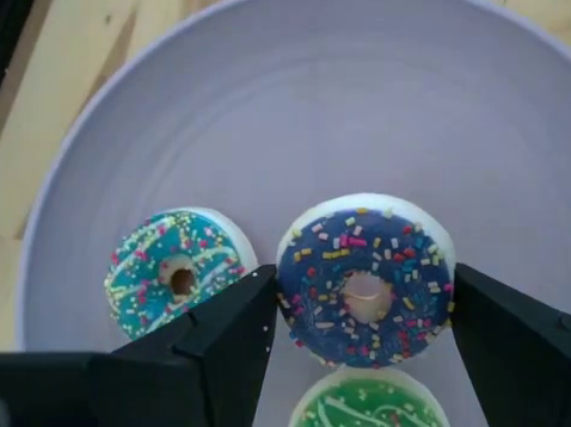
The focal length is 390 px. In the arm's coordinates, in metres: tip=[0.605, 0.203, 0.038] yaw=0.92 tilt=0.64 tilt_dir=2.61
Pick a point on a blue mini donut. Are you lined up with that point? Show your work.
Blue mini donut: at (364, 280)
Where the gripper would land, going straight down: (365, 284)
Error right in the image ≈ 0.000 m
Error up in the image ≈ 0.000 m
Image right, in the arm's axes = (cos(yaw), sin(yaw)) = (cos(0.92), sin(0.92)) = (0.606, 0.796)
Image up, in the arm's axes = (-sin(yaw), cos(yaw)) = (-0.796, 0.606)
Move = error right · image right + error up · image up = 0.000 · (0.606, 0.796) + 0.000 · (-0.796, 0.606) = (0.000, 0.000) m
Goal = tip + move = (0.605, 0.203) + (0.000, 0.000) = (0.605, 0.203) m
Distance to move = √(0.000² + 0.000²) = 0.000 m
Lined up (within 0.02 m)? 0.000 < 0.02, so yes
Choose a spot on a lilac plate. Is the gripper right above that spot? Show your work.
Lilac plate: at (542, 153)
Where the gripper would land, going straight down: (365, 284)
Error right in the image ≈ 0.050 m
Error up in the image ≈ 0.034 m
Image right, in the arm's axes = (cos(yaw), sin(yaw)) = (cos(0.92), sin(0.92)) = (0.606, 0.796)
Image up, in the arm's axes = (-sin(yaw), cos(yaw)) = (-0.796, 0.606)
Move = error right · image right + error up · image up = 0.050 · (0.606, 0.796) + 0.034 · (-0.796, 0.606) = (0.003, 0.060) m
Goal = tip + move = (0.605, 0.203) + (0.003, 0.060) = (0.608, 0.263) m
Distance to move = √(0.003² + 0.060²) = 0.060 m
Lined up (within 0.02 m)? 0.060 ≥ 0.02, so no
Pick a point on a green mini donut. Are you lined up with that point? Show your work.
Green mini donut: at (364, 407)
Where the gripper would land, going straight down: (365, 284)
Error right in the image ≈ -0.001 m
Error up in the image ≈ -0.030 m
Image right, in the arm's axes = (cos(yaw), sin(yaw)) = (cos(0.92), sin(0.92)) = (0.606, 0.796)
Image up, in the arm's axes = (-sin(yaw), cos(yaw)) = (-0.796, 0.606)
Move = error right · image right + error up · image up = -0.001 · (0.606, 0.796) + (-0.030) · (-0.796, 0.606) = (0.023, -0.019) m
Goal = tip + move = (0.605, 0.203) + (0.023, -0.019) = (0.628, 0.184) m
Distance to move = √(0.023² + (-0.019)²) = 0.030 m
Lined up (within 0.02 m)? 0.030 ≥ 0.02, so no
